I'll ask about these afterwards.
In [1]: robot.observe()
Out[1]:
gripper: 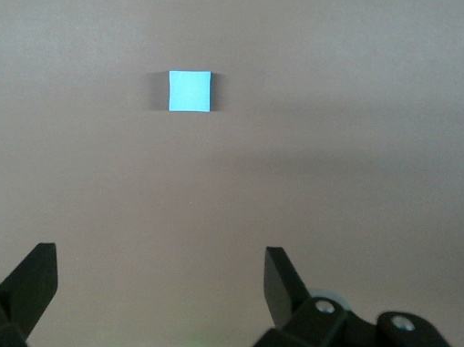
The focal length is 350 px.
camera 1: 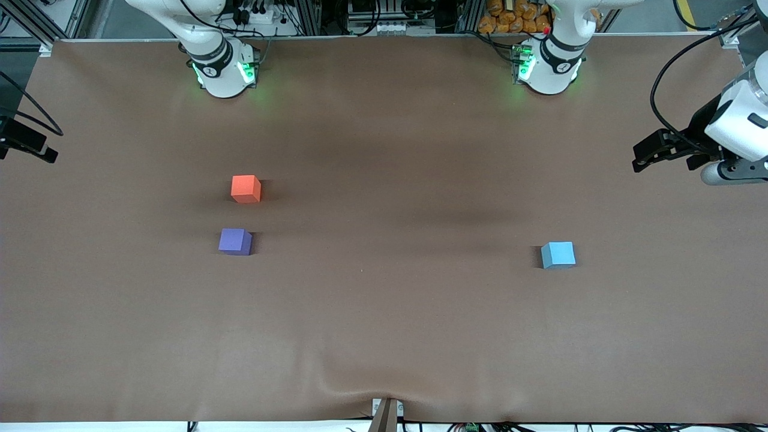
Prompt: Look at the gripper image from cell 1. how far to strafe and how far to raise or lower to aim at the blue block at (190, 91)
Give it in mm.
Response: 20 mm to the right and 92 mm up, then it's aligned.

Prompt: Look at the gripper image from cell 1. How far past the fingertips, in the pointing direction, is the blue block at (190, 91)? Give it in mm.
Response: The blue block at (190, 91) is 369 mm ahead.

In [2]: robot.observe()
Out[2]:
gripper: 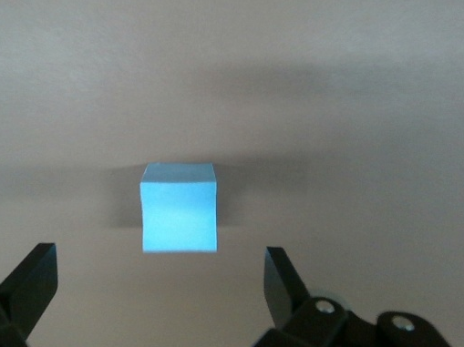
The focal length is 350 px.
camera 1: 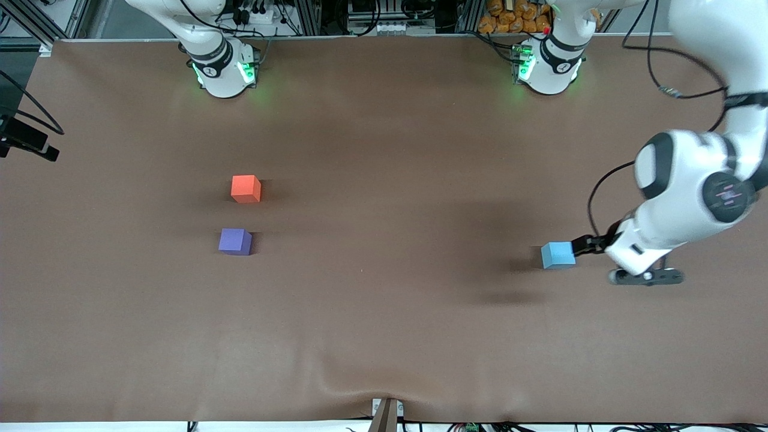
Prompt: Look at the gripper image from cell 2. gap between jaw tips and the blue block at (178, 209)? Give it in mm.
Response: Roughly 117 mm.

